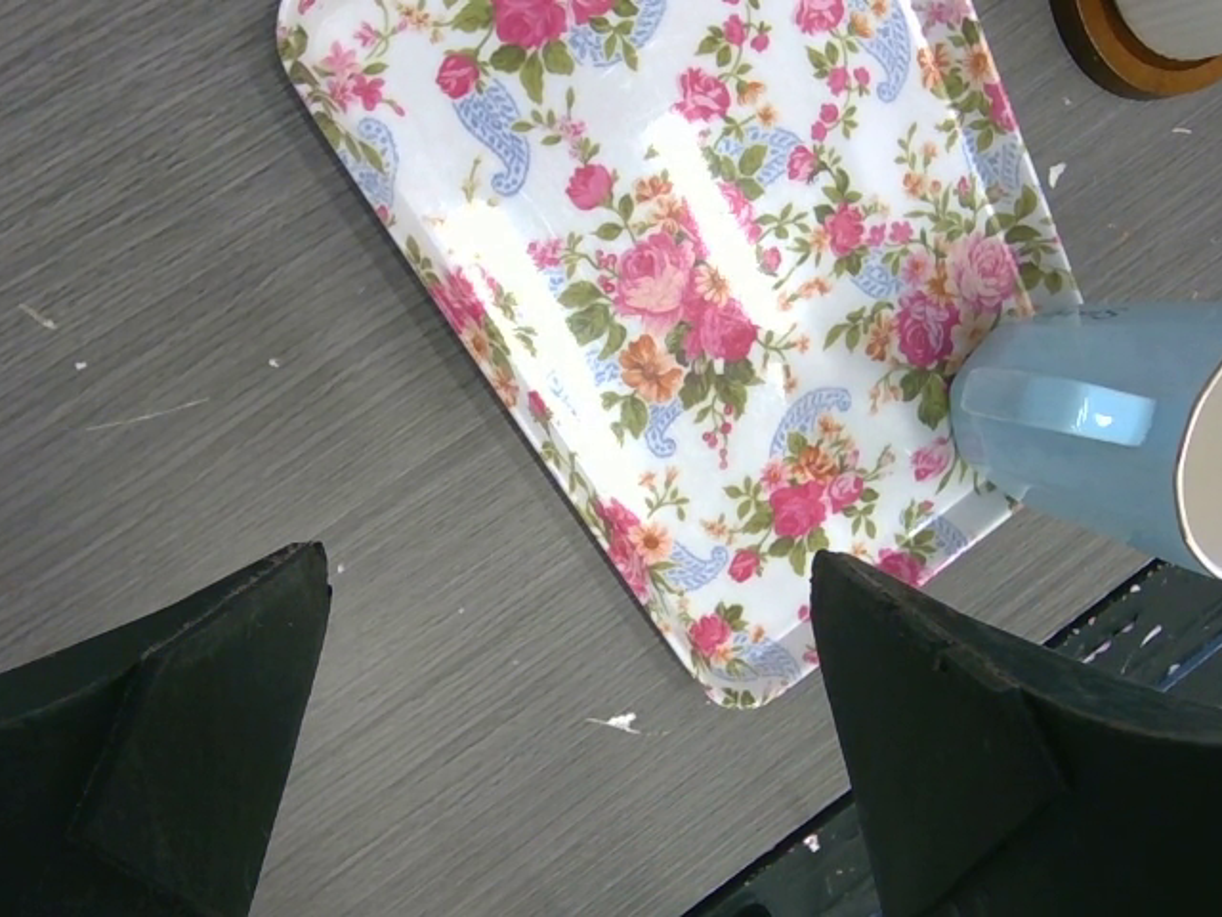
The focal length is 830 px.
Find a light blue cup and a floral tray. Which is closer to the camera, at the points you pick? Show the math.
Light blue cup: at (1179, 421), depth ~ 22.6 cm
Floral tray: at (701, 190), depth ~ 28.6 cm
Depths: 22.6 < 28.6
Closer: light blue cup
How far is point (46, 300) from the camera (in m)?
0.244
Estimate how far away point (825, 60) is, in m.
0.288
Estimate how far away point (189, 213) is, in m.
0.249
